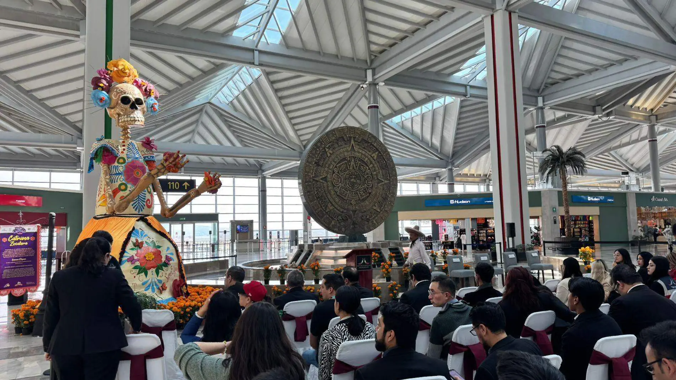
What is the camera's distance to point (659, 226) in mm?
30062

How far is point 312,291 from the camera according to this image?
849 centimetres

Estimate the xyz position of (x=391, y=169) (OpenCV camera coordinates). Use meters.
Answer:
(1.39, -0.54, 12.16)

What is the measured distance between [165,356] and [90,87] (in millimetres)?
4867

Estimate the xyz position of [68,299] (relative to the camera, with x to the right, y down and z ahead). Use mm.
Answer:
(-1745, 706, 3016)

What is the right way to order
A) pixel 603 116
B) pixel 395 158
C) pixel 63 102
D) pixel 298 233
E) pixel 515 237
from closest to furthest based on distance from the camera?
1. pixel 515 237
2. pixel 63 102
3. pixel 603 116
4. pixel 395 158
5. pixel 298 233

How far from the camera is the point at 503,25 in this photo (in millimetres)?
13367

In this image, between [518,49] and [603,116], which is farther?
[603,116]

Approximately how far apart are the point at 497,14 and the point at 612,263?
28.5ft

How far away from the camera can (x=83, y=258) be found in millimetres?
3051

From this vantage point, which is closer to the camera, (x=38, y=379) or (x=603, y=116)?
(x=38, y=379)

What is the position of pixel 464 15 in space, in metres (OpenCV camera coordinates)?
(4.01, -5.53, 14.77)

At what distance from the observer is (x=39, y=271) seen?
32.6ft

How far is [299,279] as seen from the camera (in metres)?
4.67

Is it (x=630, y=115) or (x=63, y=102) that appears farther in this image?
(x=630, y=115)

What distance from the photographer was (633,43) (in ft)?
51.9

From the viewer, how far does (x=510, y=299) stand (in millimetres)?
3791

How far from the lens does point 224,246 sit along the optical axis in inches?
1153

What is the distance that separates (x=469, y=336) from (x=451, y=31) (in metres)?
13.9

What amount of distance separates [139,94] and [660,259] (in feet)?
21.9

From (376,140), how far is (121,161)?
6.96m

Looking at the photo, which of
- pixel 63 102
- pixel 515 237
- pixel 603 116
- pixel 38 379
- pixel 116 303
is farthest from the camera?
pixel 603 116

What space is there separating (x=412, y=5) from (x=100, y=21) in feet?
35.0
